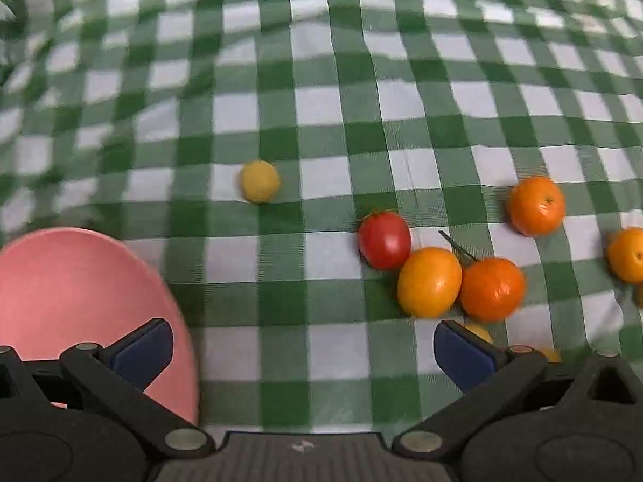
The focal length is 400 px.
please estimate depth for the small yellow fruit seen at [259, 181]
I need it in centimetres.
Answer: 26
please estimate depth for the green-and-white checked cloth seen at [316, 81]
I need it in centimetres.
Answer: 30
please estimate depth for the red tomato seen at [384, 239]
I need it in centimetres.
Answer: 23
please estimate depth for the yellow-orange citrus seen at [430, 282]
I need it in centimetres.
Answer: 21
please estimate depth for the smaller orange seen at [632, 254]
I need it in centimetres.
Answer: 20
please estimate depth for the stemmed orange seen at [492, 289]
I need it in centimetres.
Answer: 20
